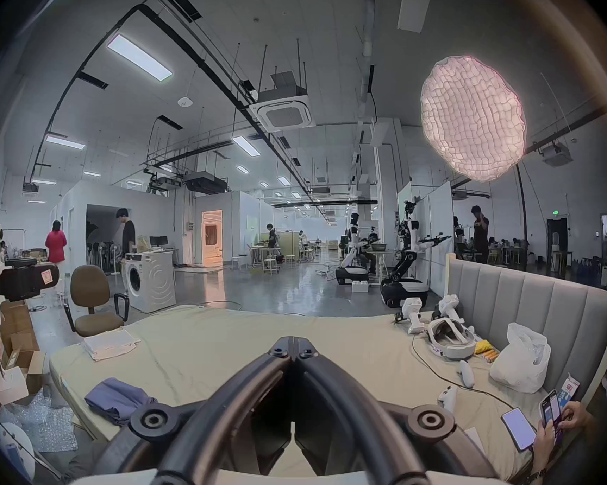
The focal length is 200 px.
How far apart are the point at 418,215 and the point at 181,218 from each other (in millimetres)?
7876

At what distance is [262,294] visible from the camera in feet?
11.845

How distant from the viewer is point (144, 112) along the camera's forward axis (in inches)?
160.41

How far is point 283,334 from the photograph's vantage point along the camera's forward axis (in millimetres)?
962

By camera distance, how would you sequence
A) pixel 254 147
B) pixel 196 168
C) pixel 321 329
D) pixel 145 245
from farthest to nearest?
pixel 196 168 > pixel 254 147 > pixel 145 245 > pixel 321 329

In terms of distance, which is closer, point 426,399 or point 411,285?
point 426,399

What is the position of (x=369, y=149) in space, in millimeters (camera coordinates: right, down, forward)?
(2518, -3567, 6885)

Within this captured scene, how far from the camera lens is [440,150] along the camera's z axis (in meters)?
1.193

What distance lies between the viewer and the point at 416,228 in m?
2.460

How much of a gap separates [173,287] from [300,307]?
1992 mm

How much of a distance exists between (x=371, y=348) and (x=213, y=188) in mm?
7751

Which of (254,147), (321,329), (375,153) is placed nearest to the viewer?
(321,329)

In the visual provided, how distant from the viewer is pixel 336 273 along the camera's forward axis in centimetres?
434.7

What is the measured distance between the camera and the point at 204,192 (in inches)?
283.38

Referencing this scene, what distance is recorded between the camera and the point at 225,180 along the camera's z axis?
769.2cm

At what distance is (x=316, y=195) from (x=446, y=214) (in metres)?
6.096

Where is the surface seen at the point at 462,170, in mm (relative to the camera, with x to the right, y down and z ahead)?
(1152, -532, 1099)

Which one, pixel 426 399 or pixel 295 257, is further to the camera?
pixel 295 257

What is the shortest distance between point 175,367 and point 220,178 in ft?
26.476

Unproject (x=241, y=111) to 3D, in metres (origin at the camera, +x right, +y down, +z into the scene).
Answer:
(-1.199, -2.634, 3.331)

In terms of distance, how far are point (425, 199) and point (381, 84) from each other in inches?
138.71

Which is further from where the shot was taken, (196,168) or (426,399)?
(196,168)

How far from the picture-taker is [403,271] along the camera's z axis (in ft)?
8.827
